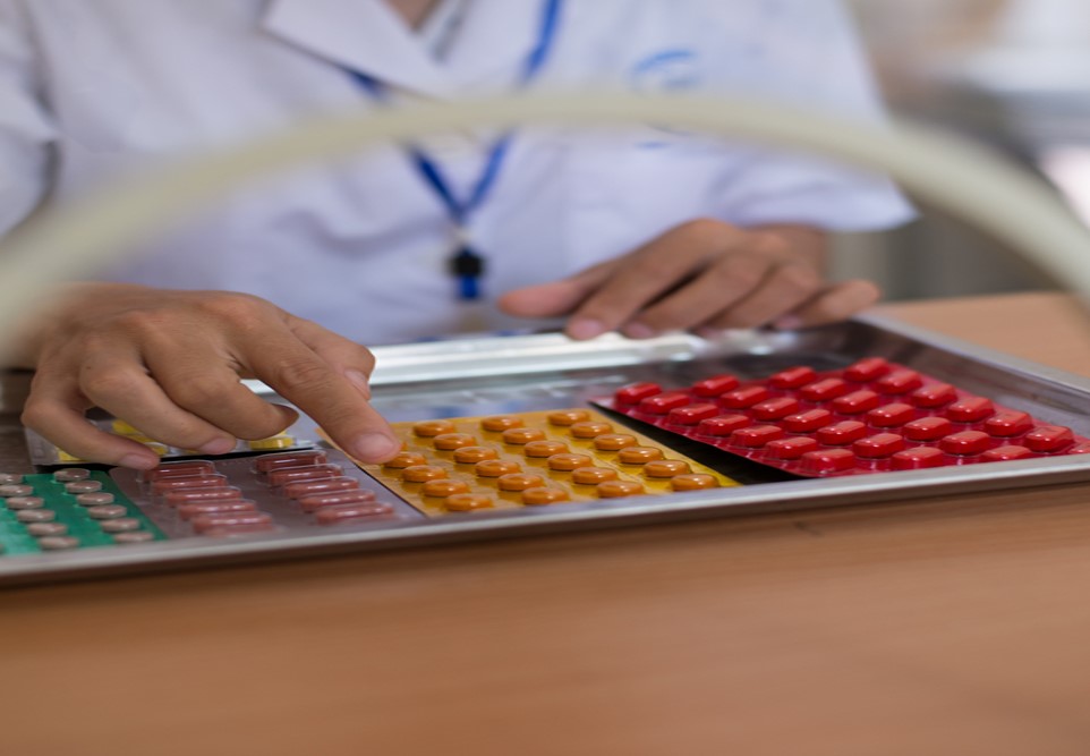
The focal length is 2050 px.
For the pink capsule located at 352,512 versus the yellow blister pack located at 530,464, the larger object is the yellow blister pack.
Along the camera's viewing axis, the pink capsule located at 352,512 is 53 cm out.
The yellow blister pack located at 530,464 has a depth from the camera of 58 cm.
